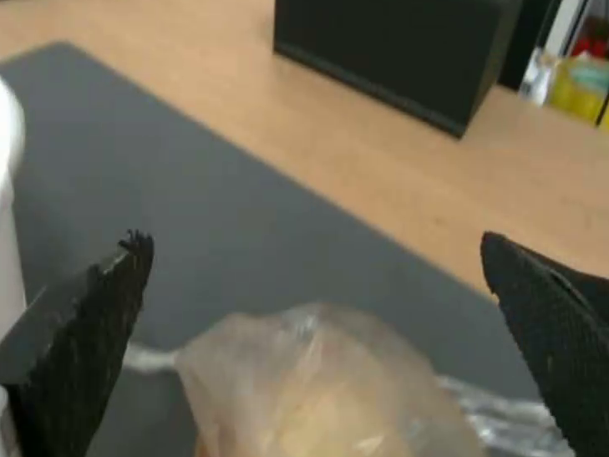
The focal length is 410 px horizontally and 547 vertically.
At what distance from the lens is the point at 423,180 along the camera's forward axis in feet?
1.00

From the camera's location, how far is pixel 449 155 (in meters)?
0.33

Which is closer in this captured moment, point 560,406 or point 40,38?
point 560,406

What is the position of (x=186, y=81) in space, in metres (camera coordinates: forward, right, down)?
(0.363, -0.106, -0.099)

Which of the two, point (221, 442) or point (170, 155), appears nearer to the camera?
point (221, 442)

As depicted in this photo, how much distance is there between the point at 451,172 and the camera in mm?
315

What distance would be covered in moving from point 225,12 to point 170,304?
334mm

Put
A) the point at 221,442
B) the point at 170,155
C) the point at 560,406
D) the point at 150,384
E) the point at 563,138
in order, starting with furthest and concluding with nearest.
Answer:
the point at 563,138, the point at 170,155, the point at 150,384, the point at 221,442, the point at 560,406

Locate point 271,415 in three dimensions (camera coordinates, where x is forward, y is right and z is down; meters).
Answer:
(0.126, -0.011, 0.044)

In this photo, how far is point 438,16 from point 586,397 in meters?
0.28

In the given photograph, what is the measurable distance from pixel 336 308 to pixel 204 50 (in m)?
0.27

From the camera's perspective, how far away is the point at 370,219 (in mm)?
273

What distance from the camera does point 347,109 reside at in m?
0.36

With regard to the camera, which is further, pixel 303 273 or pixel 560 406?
pixel 303 273

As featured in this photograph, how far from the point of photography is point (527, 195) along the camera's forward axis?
30.7 centimetres

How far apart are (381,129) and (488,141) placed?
3.56 inches

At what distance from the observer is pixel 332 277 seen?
23.6cm

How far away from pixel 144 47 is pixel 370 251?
28.4 cm

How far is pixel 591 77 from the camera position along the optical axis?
63.7cm

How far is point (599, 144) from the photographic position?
1.189ft

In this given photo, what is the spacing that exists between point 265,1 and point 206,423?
1.480 ft

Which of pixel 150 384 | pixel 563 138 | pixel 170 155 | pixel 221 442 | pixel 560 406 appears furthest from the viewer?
pixel 563 138

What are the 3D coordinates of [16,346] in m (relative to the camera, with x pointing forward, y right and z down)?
(0.074, -0.055, 0.017)
